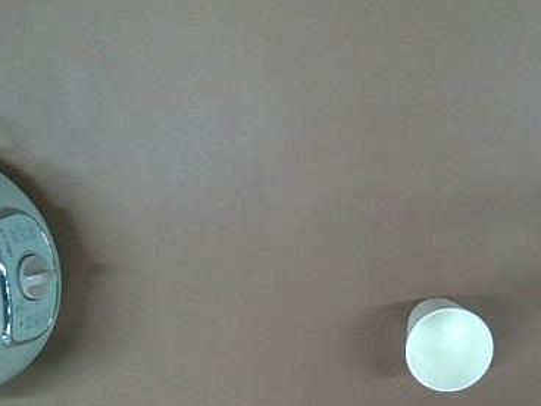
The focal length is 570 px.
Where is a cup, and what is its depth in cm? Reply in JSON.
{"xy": [449, 346], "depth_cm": 51.0}
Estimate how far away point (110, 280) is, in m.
0.588
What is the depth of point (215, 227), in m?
0.574
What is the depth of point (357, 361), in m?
0.593
